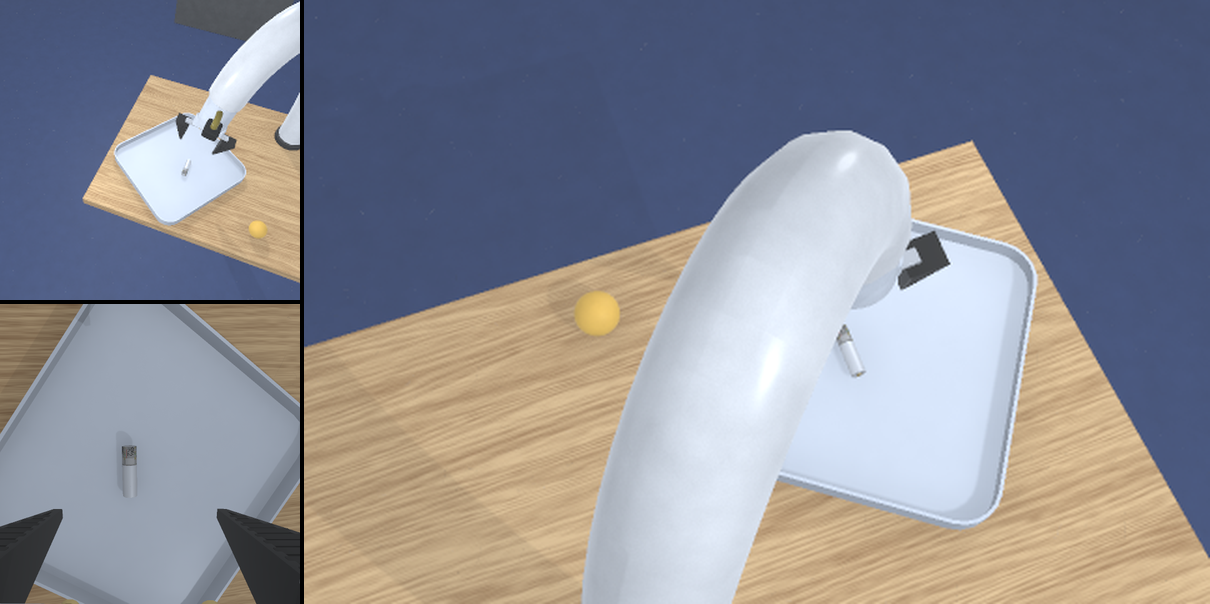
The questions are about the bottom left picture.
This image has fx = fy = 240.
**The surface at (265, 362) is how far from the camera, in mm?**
259 mm.

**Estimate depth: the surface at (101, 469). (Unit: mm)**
232 mm.

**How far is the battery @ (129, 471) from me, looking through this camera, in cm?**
22.4 cm.

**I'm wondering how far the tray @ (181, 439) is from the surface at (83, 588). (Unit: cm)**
18.9 cm.

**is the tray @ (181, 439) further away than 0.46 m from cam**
No.

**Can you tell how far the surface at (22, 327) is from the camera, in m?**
0.202 m.

